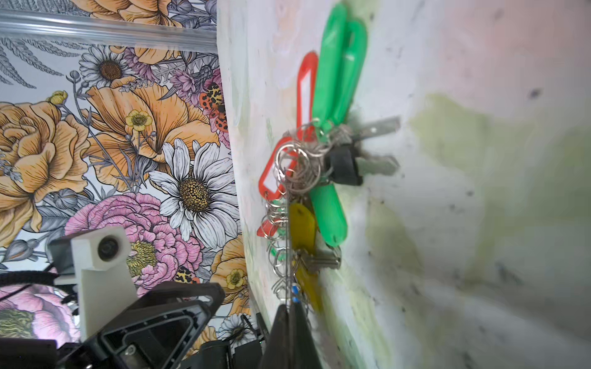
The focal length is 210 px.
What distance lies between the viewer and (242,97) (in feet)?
1.184

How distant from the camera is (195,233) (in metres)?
0.639

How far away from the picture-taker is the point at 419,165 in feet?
0.230

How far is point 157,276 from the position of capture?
1.954ft

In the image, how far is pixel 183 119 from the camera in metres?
0.657

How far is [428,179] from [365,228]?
0.126 ft

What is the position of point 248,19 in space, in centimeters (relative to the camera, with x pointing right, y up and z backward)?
(-5.6, 18.1, -25.4)

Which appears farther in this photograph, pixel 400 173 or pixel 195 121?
pixel 195 121

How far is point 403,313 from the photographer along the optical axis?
0.083m

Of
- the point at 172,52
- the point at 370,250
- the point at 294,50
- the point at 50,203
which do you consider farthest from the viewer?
the point at 172,52

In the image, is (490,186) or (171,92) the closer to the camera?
(490,186)

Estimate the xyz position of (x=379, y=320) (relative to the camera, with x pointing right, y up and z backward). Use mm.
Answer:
(39, -60, -97)

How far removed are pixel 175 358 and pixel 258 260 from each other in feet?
0.789

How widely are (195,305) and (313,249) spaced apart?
10.3 cm

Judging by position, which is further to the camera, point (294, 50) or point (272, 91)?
point (272, 91)

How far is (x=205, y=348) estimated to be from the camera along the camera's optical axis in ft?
1.144

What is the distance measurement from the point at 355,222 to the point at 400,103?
5.4 cm

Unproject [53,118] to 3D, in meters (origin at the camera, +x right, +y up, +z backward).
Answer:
(-0.646, 0.165, -0.548)

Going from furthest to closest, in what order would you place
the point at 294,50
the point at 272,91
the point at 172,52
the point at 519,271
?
the point at 172,52
the point at 272,91
the point at 294,50
the point at 519,271

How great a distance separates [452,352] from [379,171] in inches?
2.39

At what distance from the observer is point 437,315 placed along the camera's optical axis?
70mm

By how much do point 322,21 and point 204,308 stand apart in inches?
7.74

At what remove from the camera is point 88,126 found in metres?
0.572
